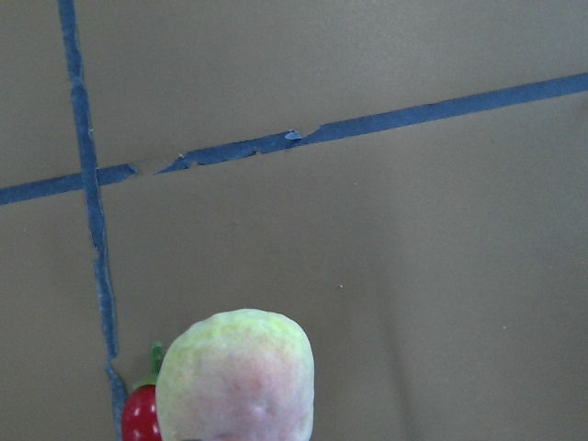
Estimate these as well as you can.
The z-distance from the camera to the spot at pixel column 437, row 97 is 24.4 cm.
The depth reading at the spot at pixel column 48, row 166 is 25.5 cm.
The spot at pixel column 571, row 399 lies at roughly 22.5 cm from the camera.
